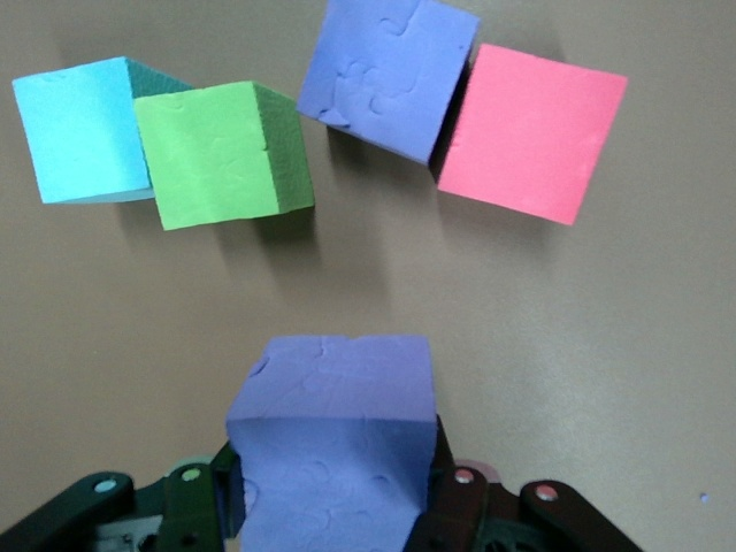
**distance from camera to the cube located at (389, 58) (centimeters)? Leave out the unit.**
18.3

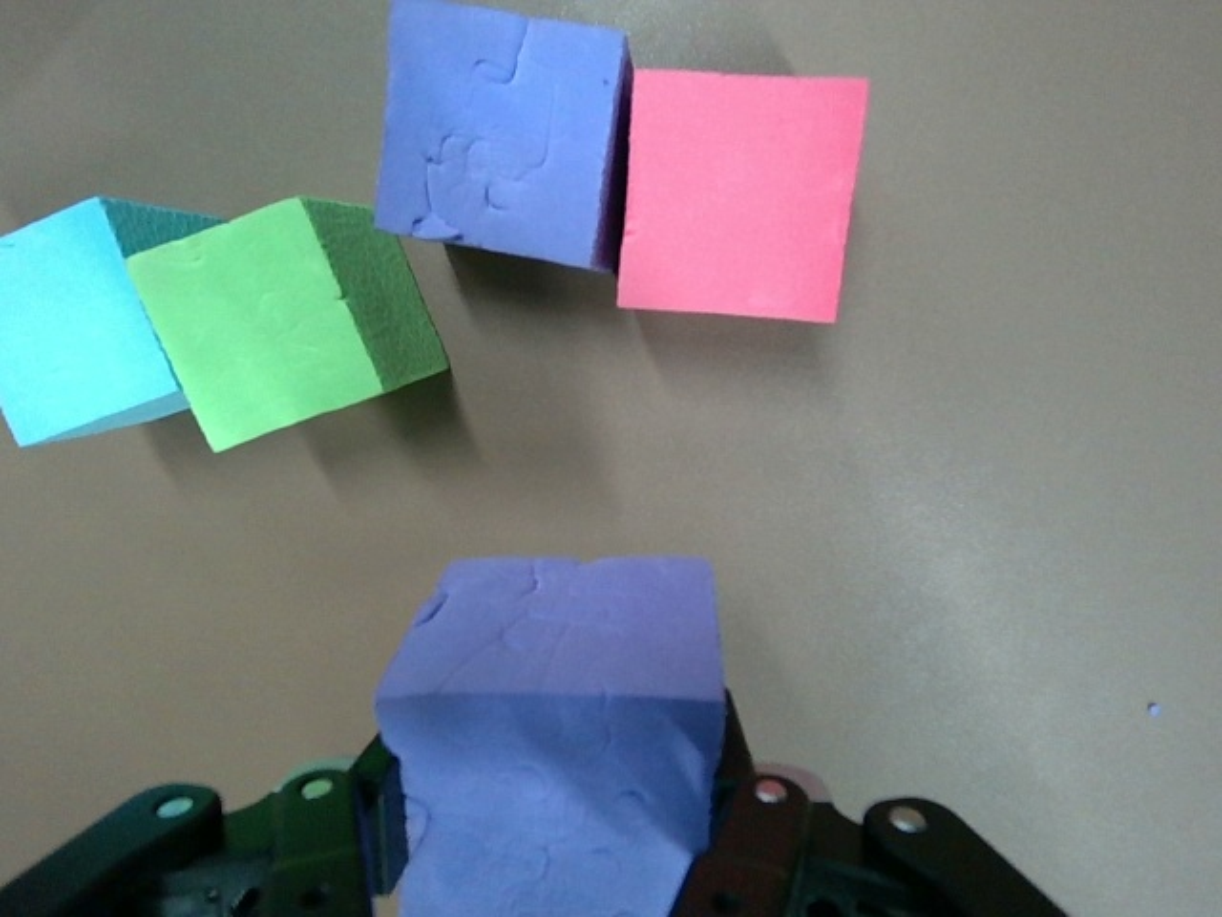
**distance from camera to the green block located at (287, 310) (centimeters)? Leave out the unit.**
21.1

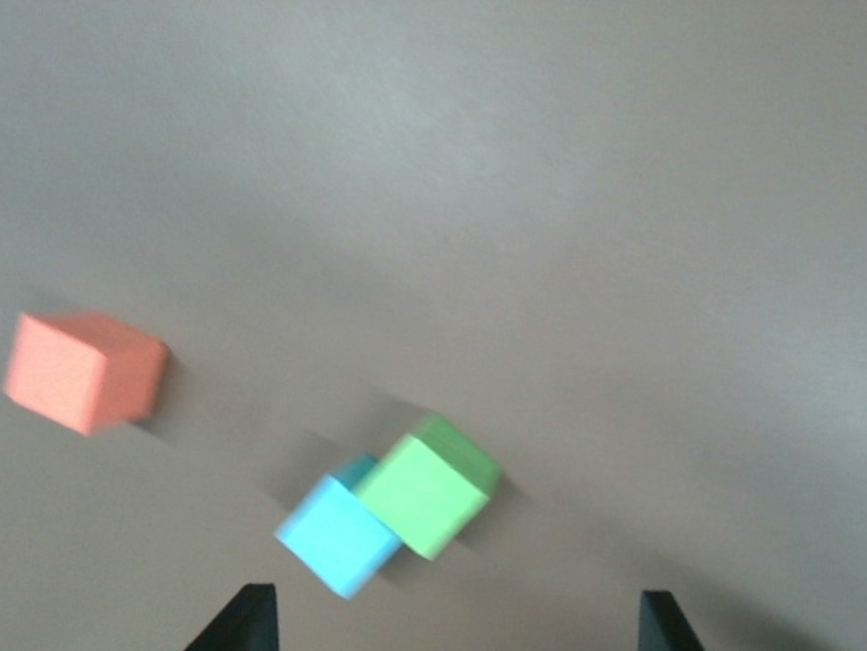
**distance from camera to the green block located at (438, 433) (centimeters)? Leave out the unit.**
40.6

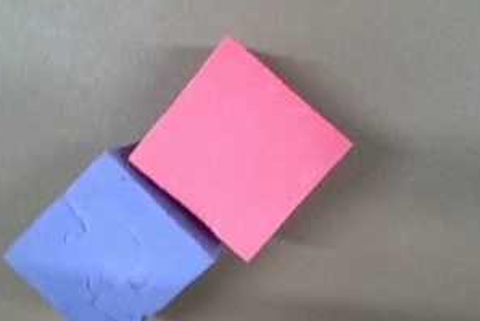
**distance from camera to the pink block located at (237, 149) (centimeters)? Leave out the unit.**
23.0

